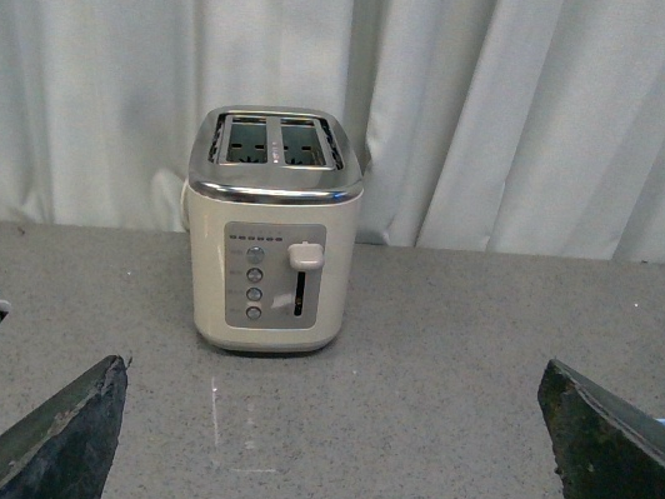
will need to grip the cream toaster, how wide is it
A: 14.2 cm
B: 7.9 cm
C: 4.5 cm
A

